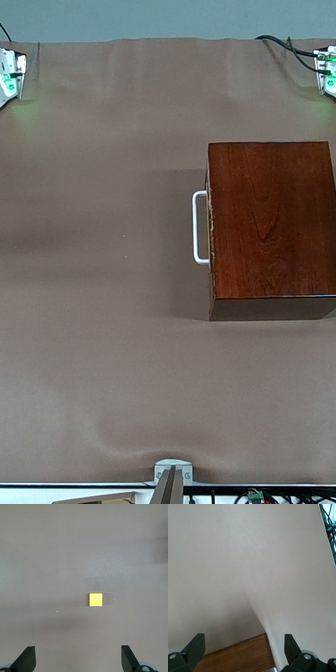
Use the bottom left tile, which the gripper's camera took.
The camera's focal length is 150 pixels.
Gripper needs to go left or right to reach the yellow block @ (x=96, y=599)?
right
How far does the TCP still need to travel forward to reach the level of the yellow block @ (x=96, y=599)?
42.0 cm
